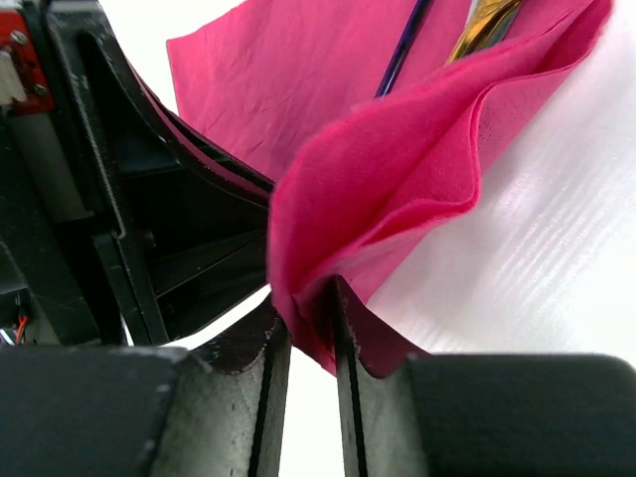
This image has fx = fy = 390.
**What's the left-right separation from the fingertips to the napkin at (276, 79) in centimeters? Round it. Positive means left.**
2

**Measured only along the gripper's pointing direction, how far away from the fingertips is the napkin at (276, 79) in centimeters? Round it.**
10

